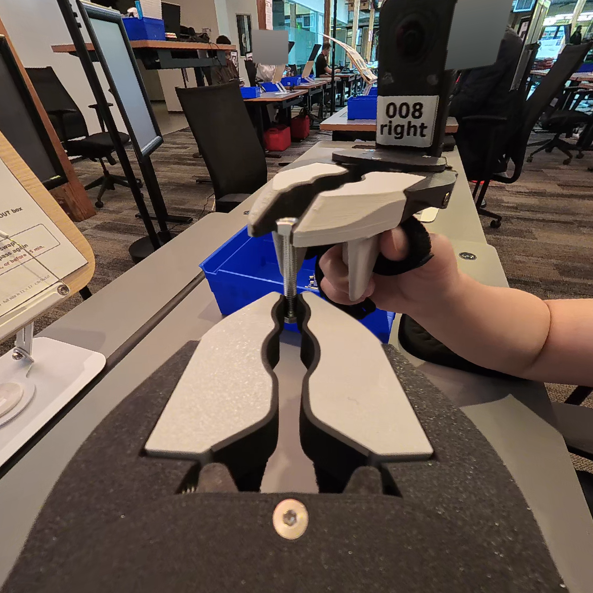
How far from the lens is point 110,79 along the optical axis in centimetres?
73.0

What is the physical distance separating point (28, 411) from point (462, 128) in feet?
7.488

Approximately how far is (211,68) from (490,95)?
2.339 m

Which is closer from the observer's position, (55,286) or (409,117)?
(409,117)

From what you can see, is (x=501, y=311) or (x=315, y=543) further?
(x=501, y=311)

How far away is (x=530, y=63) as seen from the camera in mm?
1458

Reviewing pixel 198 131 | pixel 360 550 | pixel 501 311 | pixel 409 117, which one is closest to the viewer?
pixel 360 550

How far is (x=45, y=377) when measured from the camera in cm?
40.2

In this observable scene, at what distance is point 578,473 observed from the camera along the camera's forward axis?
0.444 meters

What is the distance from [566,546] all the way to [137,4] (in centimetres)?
271.2

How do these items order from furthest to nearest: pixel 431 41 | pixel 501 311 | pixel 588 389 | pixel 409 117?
1. pixel 588 389
2. pixel 501 311
3. pixel 409 117
4. pixel 431 41

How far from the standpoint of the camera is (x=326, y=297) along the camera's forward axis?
22.2 cm

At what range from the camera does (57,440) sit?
1.091 feet

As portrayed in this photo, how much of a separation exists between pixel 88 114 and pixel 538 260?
227.50 inches

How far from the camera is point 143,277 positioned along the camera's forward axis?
0.614 m

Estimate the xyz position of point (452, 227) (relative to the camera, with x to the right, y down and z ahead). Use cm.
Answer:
(44.4, -19.1, 85.3)

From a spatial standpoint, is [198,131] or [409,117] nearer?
[409,117]

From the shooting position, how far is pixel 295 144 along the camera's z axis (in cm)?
509.9

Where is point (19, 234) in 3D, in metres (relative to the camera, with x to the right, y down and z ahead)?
(-0.305, -0.067, 0.324)

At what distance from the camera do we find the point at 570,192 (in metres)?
2.924

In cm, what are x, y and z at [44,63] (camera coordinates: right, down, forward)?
(-317.6, -289.8, 384.0)

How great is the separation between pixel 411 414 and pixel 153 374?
0.228ft

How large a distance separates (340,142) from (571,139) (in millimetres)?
4576
